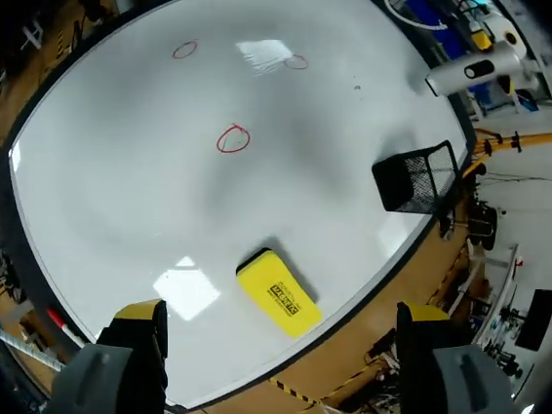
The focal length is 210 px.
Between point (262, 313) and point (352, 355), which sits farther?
point (352, 355)

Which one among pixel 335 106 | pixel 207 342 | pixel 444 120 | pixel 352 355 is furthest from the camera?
pixel 352 355

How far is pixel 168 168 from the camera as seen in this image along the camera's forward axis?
0.20 m

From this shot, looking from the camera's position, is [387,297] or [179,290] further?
[387,297]

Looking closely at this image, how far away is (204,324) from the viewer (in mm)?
209

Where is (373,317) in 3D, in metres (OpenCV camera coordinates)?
(0.706, 0.800, 1.223)

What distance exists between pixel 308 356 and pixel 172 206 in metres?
1.39

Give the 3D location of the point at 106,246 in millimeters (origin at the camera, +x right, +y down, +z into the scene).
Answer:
(-201, 44, 179)

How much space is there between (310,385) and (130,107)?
181.1cm

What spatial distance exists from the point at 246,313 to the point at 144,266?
132 mm

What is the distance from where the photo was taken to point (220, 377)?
8.36 inches

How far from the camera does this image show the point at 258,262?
19.8 centimetres

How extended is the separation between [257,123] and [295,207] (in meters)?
0.11

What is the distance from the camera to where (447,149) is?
0.18 m

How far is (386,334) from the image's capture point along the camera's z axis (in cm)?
127.5

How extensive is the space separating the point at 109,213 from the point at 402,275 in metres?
1.67

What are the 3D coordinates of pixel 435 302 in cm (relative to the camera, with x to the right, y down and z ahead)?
(161.4, 95.1, 144.4)

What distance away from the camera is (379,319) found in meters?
1.24

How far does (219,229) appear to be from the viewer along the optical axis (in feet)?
0.70

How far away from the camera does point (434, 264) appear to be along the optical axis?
139.6cm

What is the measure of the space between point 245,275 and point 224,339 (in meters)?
0.11

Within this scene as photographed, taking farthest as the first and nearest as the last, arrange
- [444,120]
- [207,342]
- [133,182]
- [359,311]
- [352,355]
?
[352,355], [444,120], [359,311], [207,342], [133,182]

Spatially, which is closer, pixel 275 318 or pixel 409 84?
pixel 275 318
